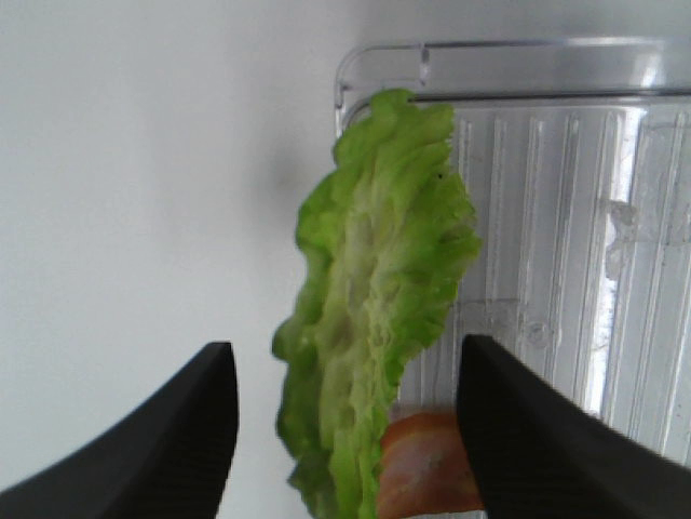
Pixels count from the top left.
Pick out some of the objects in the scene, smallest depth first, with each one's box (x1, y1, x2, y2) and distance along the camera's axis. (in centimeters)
- clear plastic container: [336, 38, 691, 467]; 17.1 cm
- red tomato: [377, 413, 484, 519]; 20.2 cm

